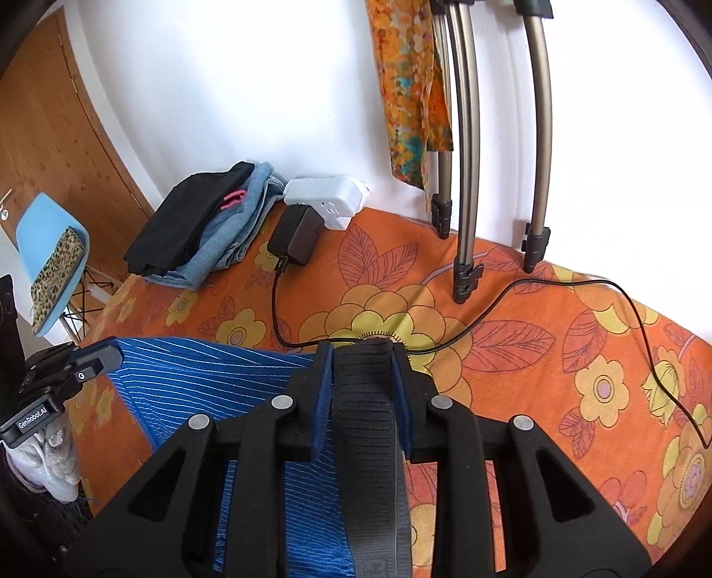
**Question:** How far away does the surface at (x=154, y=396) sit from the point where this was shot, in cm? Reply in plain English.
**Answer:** From the lens, the surface at (x=154, y=396) is about 13.7 cm away.

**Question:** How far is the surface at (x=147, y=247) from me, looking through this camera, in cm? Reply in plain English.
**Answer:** The surface at (x=147, y=247) lies at roughly 31.5 cm from the camera.

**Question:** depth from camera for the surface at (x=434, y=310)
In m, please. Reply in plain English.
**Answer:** In this image, the depth of the surface at (x=434, y=310) is roughly 0.246 m.

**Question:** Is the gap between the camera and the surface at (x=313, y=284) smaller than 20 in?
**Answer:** Yes

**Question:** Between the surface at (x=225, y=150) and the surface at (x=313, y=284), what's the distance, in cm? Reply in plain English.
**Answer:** The distance separating the surface at (x=225, y=150) and the surface at (x=313, y=284) is roughly 38.2 cm.

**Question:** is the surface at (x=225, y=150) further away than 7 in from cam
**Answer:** Yes

